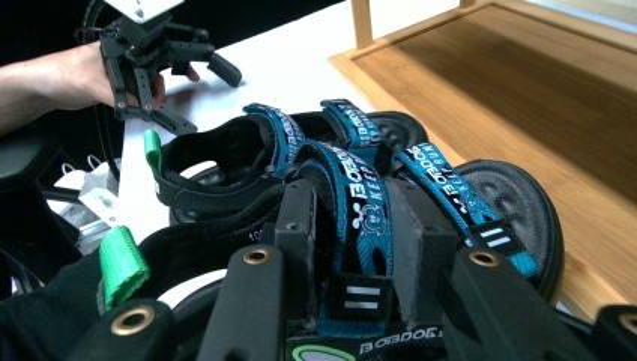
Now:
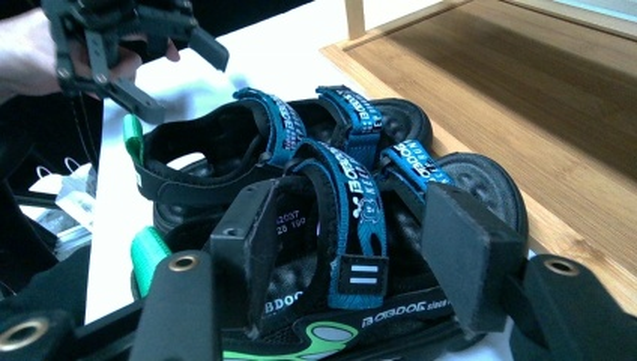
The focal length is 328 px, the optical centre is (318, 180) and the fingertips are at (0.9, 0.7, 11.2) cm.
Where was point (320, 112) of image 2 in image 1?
[323, 124]
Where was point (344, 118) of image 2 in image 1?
[344, 132]
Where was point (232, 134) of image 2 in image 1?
[242, 144]
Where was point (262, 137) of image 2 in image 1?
[267, 151]
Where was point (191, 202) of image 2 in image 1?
[203, 208]
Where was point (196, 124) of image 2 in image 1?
[208, 135]
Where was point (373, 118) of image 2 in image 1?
[370, 133]
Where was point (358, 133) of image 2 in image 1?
[356, 147]
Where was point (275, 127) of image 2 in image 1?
[279, 142]
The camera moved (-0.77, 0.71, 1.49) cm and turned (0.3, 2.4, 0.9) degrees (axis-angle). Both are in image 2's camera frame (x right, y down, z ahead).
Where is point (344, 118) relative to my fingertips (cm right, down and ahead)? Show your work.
Same point in image 1: (344, 132)
Lens distortion: small
Without the rotation = (344, 132) rotated by (-0.3, -2.4, -0.9) degrees = (329, 134)
Shift in y = 134 - 118 = 16 px
Pixels from centre = 134 - 180 = -46 px
Depth = (focal length * move down - pixels from centre * move ahead) / shift = (328 * 0.71 - (-46) * 1.49) / 16 = (232.88 - (-68.54)) / 16 = 301.42 / 16 = 18.8 cm
Right of the camera = (x - centre x) * depth / focal length = (344 - 318) * 18.8 / 328 = 1.5 cm
Down from the camera = (y - centre y) * depth / focal length = (118 - 180) * 18.8 / 328 = -3.6 cm
From the fingertips = (right, down, depth) - fingertips = (1.5, -3.6, 18.8) - (0.9, 0.7, 11.2) = (0.6, -4.3, 7.6) cm
Would the fingertips close on that exact spot? no
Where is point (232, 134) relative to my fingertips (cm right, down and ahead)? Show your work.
Same point in image 1: (242, 144)
Lens distortion: small
Without the rotation = (242, 144) rotated by (-0.3, -2.4, -0.9) degrees = (227, 147)
Shift in y = 147 - 134 = 13 px
Pixels from centre = 147 - 180 = -33 px
Depth = (focal length * move down - pixels from centre * move ahead) / shift = (328 * 0.71 - (-33) * 1.49) / 13 = (232.88 - (-49.17)) / 13 = 282.05 / 13 = 21.7 cm
Right of the camera = (x - centre x) * depth / focal length = (232 - 318) * 21.7 / 328 = -5.7 cm
Down from the camera = (y - centre y) * depth / focal length = (134 - 180) * 21.7 / 328 = -3.0 cm
From the fingertips = (right, down, depth) - fingertips = (-5.7, -3.0, 21.7) - (0.9, 0.7, 11.2) = (-6.6, -3.7, 10.5) cm
Would the fingertips close on that exact spot? no
